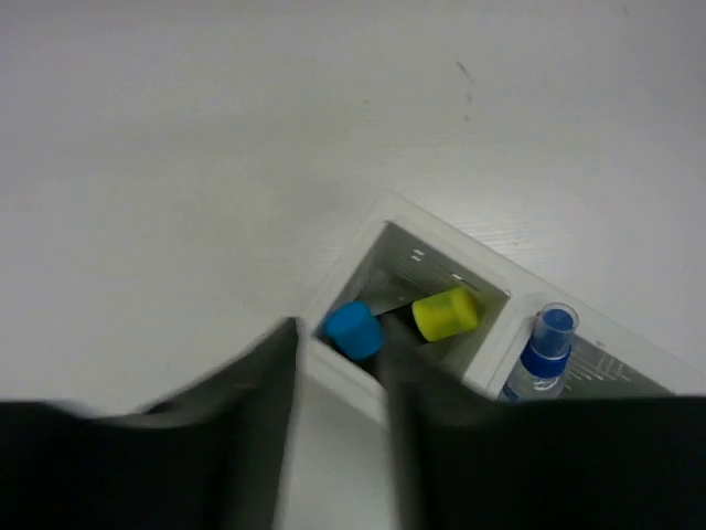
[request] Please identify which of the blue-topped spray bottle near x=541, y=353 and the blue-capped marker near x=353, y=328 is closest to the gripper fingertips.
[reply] Should be the blue-capped marker.
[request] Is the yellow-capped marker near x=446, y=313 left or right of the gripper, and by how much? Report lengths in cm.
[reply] Best guess: 5.8 centimetres to the right.
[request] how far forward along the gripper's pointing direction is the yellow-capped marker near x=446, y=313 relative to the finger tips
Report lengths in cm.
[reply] 6.0 centimetres more.
